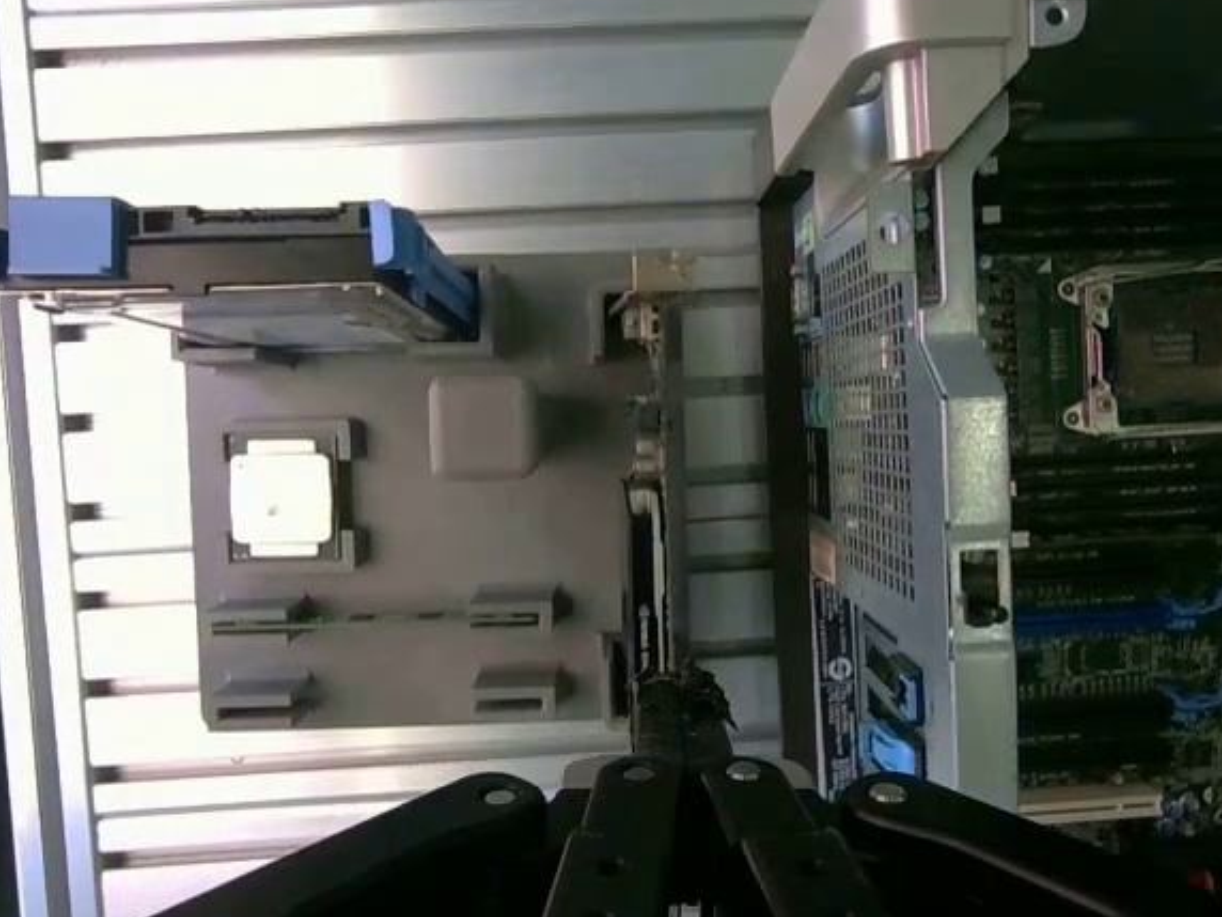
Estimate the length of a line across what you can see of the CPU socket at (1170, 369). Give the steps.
True span ~ 7.4 cm
Edges: (1166, 264), (1173, 435)
Apparent span = sqrt((1173 - 1166)**2 + (435 - 264)**2) = 171 px
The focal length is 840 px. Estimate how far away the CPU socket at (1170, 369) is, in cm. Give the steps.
Distance from the camera = focal length * true span / apparent span = 840 * 7.4 / 171 = 36.4 cm
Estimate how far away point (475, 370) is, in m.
0.366
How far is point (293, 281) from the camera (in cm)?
21.8
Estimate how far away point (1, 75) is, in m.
0.366
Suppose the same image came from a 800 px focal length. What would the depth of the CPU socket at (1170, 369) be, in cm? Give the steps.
Distance from the camera = focal length * true span / apparent span = 800 * 7.4 / 171 = 34.6 cm
